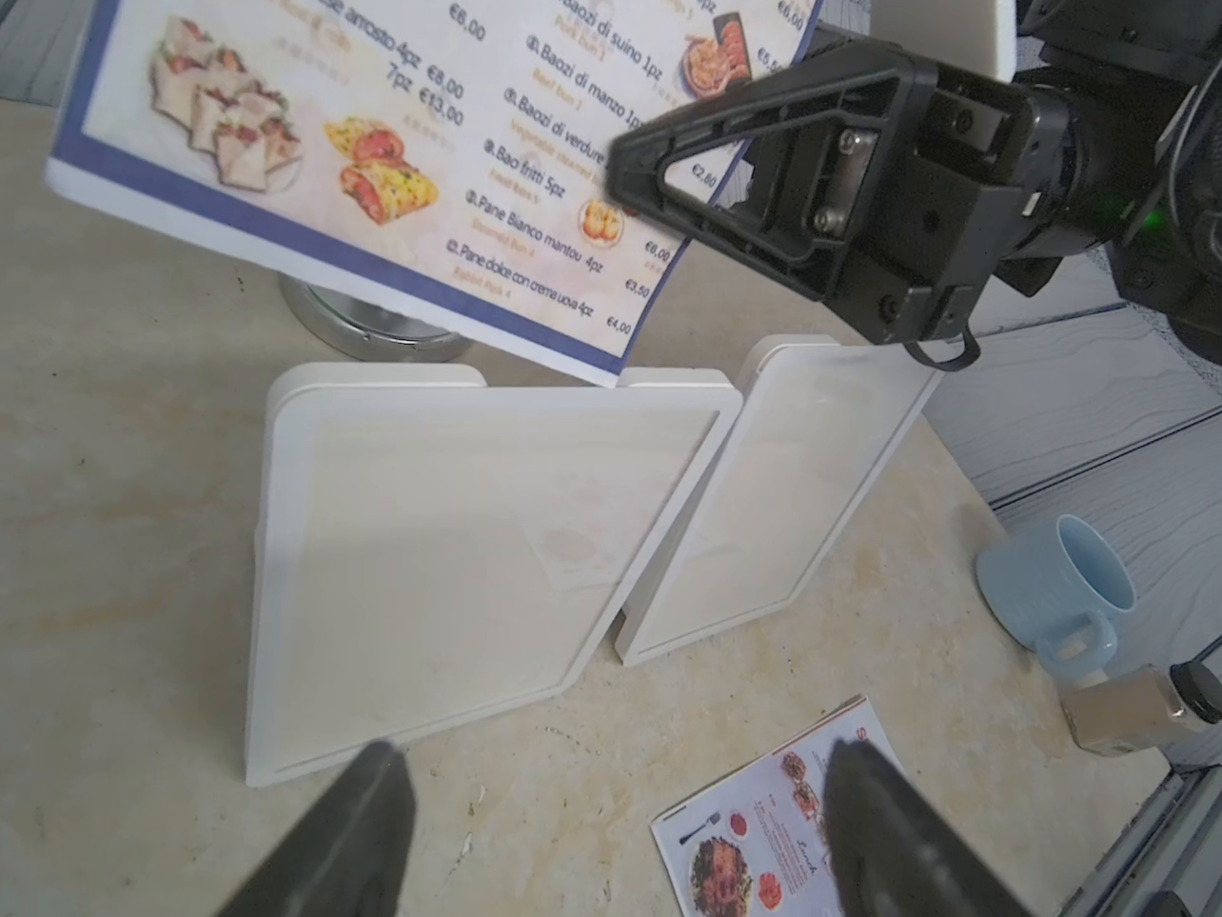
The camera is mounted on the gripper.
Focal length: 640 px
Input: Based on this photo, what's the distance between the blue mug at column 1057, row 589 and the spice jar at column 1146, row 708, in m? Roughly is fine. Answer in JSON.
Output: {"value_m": 0.10}
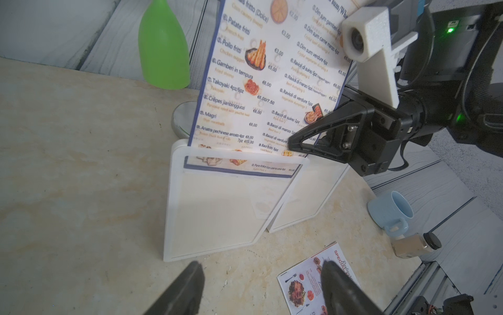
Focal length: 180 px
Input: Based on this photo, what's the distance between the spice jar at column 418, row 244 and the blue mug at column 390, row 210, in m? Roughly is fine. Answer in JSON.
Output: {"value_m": 0.10}
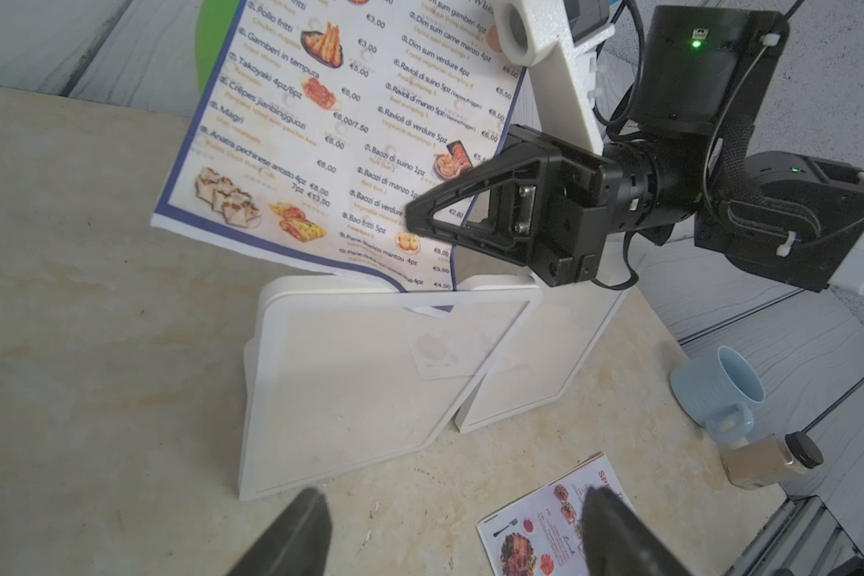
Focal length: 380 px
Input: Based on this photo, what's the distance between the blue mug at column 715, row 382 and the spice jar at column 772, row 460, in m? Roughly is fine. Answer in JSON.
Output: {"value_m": 0.11}
